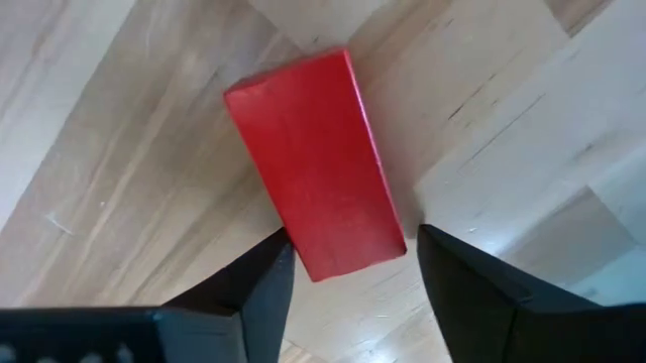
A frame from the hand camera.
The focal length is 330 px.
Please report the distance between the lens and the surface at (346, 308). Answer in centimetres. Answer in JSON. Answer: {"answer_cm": 12.6}
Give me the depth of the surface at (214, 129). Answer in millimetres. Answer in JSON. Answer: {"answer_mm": 91}
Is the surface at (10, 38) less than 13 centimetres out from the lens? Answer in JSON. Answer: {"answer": true}
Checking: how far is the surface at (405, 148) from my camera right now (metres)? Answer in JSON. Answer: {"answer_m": 0.097}
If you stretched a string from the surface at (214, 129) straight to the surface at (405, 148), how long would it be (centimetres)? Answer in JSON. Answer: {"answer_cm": 5.5}
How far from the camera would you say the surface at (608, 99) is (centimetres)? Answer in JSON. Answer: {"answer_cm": 9.3}
